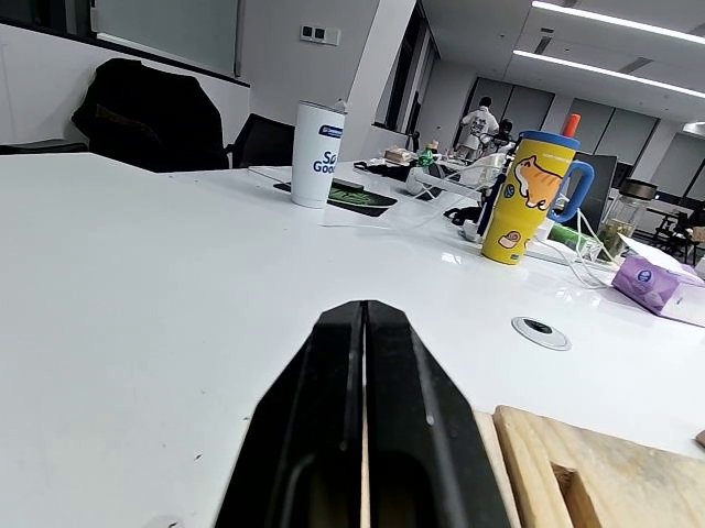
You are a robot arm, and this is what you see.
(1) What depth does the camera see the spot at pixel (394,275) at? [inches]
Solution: 16.0 in
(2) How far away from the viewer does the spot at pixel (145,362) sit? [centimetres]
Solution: 19.3 cm
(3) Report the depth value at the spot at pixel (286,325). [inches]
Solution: 10.2 in
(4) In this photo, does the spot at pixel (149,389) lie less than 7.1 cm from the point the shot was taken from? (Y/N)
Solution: N
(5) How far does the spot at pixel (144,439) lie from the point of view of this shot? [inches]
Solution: 6.0 in
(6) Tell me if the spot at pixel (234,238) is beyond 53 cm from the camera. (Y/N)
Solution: N
